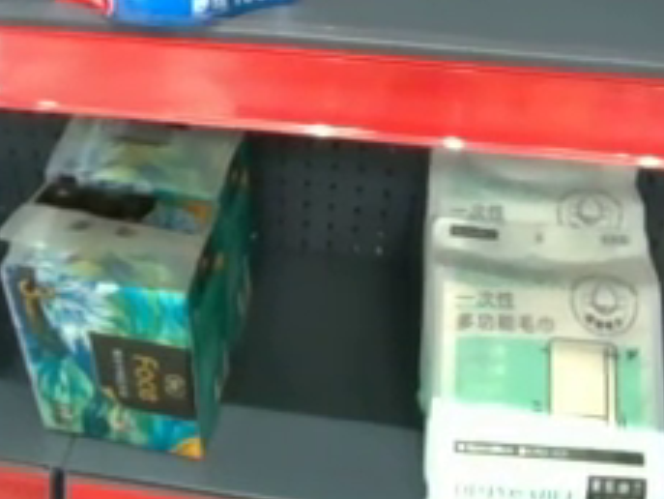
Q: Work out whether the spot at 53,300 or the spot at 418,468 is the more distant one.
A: the spot at 418,468
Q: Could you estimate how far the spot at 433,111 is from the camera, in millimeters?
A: about 446 mm
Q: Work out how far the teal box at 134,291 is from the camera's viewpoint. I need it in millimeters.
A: about 602 mm
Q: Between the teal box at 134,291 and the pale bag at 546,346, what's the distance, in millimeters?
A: about 313 mm
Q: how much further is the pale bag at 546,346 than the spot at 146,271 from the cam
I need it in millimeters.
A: about 116 mm
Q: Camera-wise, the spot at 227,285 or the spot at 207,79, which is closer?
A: the spot at 207,79
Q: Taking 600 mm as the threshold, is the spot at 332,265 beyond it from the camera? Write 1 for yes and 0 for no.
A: 1
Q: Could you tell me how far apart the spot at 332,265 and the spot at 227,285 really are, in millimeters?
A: about 184 mm
